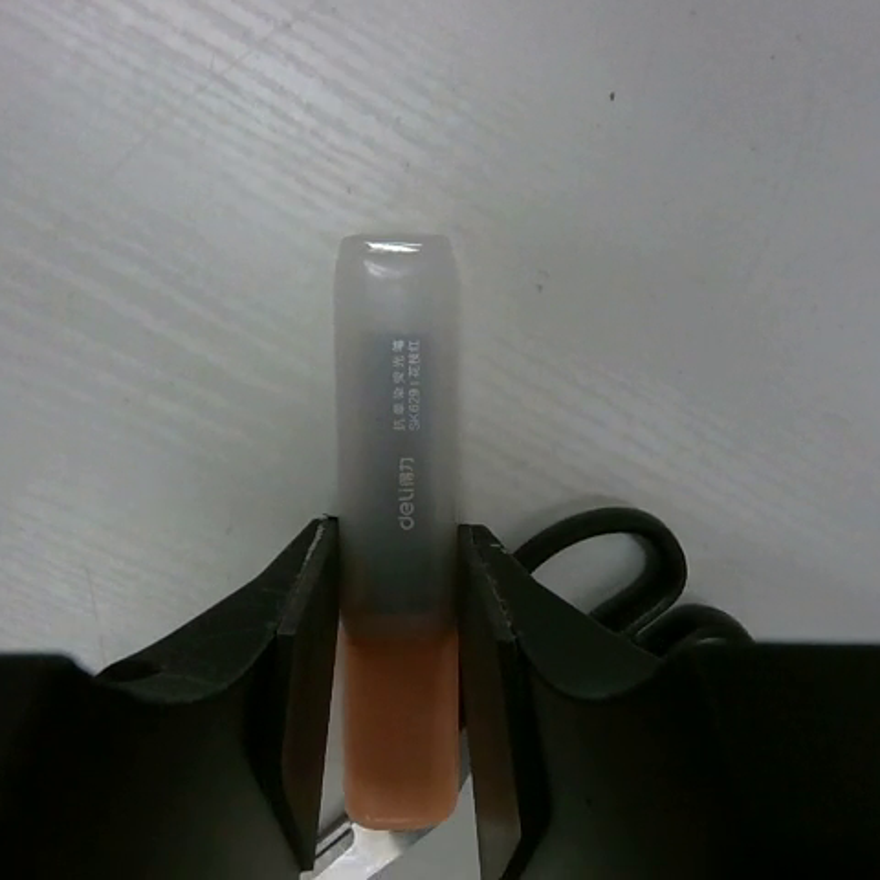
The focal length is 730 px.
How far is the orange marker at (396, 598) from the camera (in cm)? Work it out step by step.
Actual size ≈ 11.9 cm
Edge pixels: (396, 235), (396, 829)
Apparent size = 829 - 235 = 594 px
Depth = focal length · actual size / apparent size = 730 · 11.9 / 594 = 14.6 cm
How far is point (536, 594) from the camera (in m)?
0.101
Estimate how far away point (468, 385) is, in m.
0.150
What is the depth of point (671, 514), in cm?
15.9
